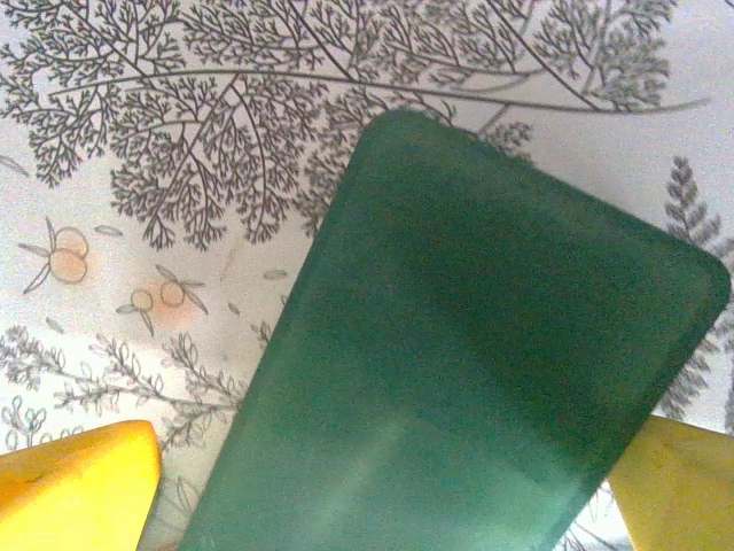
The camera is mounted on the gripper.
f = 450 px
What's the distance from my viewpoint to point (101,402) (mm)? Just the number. 124
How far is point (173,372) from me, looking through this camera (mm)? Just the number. 119
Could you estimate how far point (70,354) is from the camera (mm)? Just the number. 122
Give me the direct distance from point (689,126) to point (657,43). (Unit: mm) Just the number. 18
